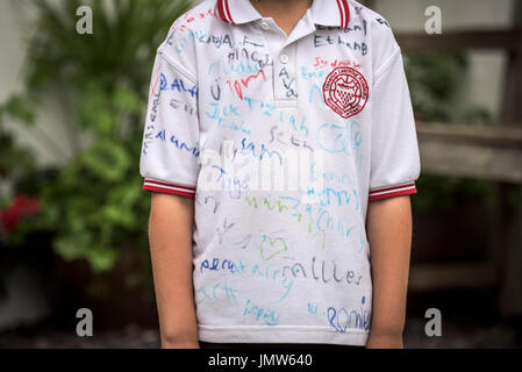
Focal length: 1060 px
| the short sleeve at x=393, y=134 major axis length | 0.17 m |
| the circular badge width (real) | 0.06 m |
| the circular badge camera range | 1.23 m |
